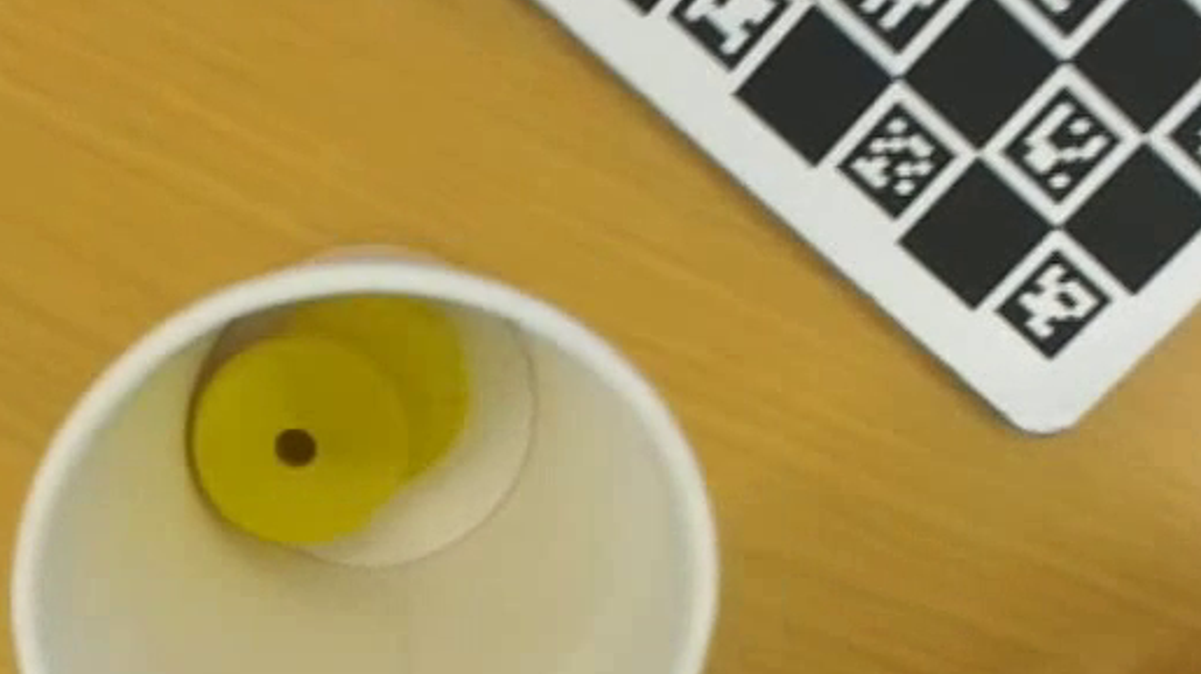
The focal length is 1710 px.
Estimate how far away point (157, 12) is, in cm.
29.4
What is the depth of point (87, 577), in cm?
23.9
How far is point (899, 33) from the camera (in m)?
0.292
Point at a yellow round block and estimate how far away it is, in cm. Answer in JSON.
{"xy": [299, 413], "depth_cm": 31.1}
